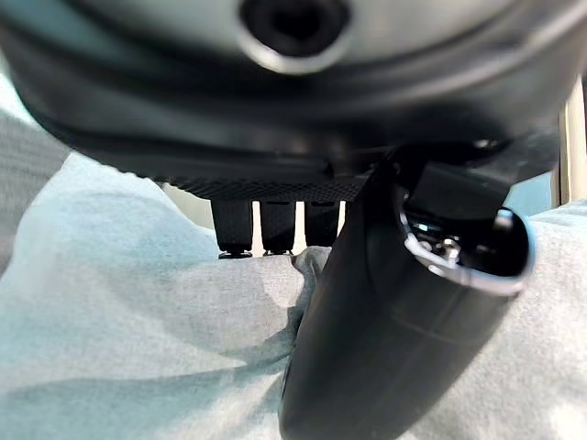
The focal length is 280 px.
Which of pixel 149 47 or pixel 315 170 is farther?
pixel 315 170

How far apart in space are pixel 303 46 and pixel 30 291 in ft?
0.465

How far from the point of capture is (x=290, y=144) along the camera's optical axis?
0.061 m

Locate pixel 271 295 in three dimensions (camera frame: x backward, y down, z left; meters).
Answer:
(-0.098, 0.023, 0.012)

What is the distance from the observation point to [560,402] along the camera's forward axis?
9.8 centimetres

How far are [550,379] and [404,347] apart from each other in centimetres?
7.8

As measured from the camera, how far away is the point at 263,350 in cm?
9.5

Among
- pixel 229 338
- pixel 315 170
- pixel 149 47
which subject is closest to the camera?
pixel 149 47

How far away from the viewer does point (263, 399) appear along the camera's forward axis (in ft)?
0.318

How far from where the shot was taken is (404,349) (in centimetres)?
7.1

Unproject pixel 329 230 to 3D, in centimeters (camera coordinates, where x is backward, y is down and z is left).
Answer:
(-11.1, 0.0, -0.9)

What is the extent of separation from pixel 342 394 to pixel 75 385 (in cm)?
9.9

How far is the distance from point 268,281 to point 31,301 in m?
0.098

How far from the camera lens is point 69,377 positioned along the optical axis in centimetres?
10.3

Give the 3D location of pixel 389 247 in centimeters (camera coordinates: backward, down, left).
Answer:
(-6.3, 0.4, -1.9)

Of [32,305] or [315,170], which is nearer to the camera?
[315,170]

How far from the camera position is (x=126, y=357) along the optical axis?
0.333ft

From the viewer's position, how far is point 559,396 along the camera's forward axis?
100mm

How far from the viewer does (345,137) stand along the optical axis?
6.0 centimetres

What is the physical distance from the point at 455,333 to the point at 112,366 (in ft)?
0.380

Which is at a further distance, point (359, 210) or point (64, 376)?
point (64, 376)

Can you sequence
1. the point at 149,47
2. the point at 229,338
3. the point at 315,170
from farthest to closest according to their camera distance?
the point at 229,338, the point at 315,170, the point at 149,47

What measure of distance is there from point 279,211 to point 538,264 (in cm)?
10.0
